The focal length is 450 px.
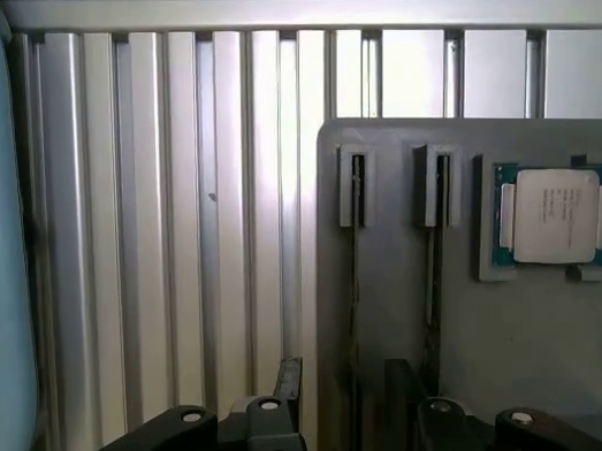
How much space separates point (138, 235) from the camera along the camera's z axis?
22.5cm

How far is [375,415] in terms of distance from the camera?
21.7 cm

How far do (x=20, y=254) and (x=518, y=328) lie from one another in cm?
22.7

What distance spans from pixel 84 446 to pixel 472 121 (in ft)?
0.826

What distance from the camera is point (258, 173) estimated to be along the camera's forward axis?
8.82 inches

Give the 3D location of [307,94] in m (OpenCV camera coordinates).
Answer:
(0.003, -0.063, 0.221)

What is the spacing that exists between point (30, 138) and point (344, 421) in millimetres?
208

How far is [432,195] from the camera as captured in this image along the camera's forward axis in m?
0.191

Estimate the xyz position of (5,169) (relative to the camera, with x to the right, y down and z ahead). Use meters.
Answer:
(-0.120, -0.023, 0.185)

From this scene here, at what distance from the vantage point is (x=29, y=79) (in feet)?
0.733

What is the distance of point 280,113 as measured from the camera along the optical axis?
223 mm

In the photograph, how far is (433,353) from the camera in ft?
0.700

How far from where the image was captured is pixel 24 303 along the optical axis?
191 mm

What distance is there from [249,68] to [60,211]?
4.61 inches

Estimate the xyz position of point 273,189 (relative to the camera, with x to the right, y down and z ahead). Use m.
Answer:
(-0.013, -0.018, 0.224)

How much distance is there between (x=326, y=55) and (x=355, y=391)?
0.161 m

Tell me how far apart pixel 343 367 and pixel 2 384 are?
0.148 m

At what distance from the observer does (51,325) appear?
8.97 inches
